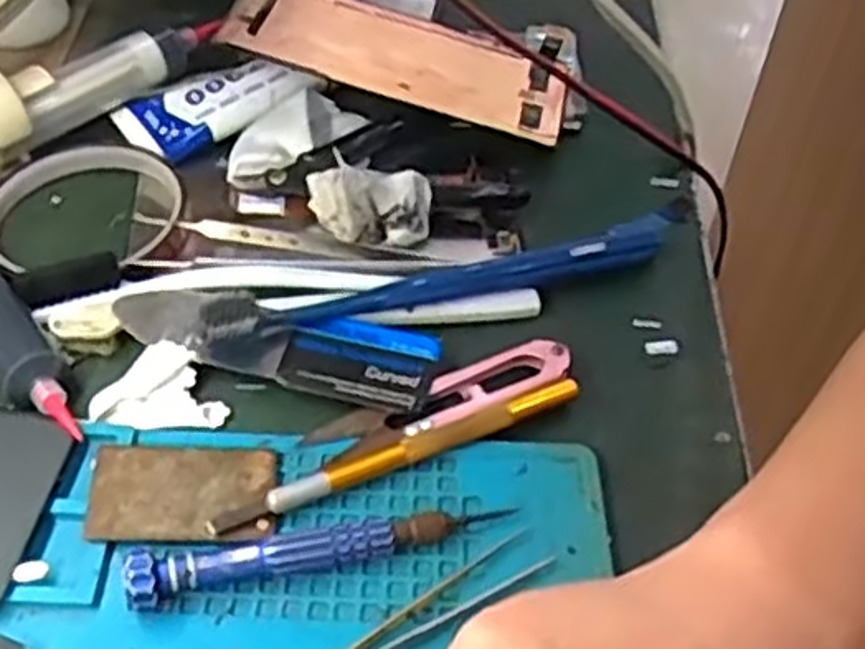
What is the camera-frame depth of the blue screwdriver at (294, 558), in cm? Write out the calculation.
Opposite edges: (123, 568), (512, 512)
Physical size across the view ≈ 12.3 cm
Size in pixels = √((512 - 123)² + (568 - 512)²) = 393 px
Focal length ≈ 1030 px
Depth = focal length × physical size / size in pixels = 1030 × 12.3 / 393 = 32.2 cm
